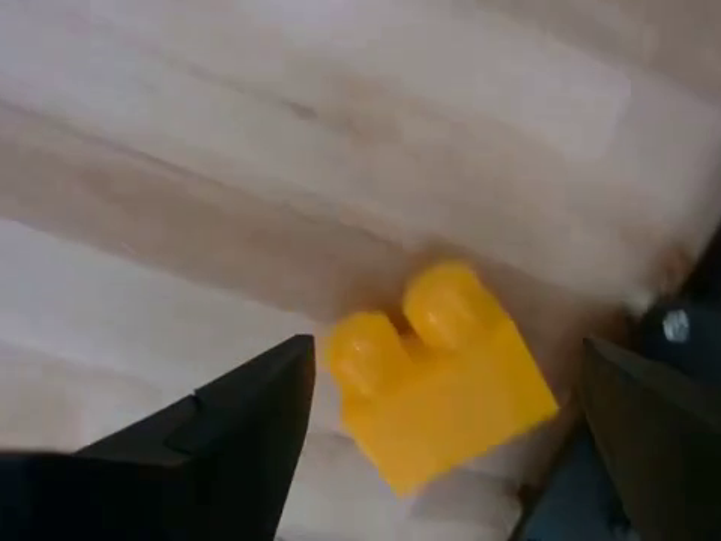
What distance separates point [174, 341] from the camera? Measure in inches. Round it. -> Approx. 7 inches.
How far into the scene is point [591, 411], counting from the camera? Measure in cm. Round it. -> Approx. 10 centimetres.
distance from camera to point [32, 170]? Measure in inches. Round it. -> Approx. 6 inches.
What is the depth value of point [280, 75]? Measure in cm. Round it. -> Approx. 15 centimetres.
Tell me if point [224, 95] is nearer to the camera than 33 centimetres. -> Yes.
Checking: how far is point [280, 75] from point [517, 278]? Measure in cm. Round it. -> Approx. 11 centimetres.
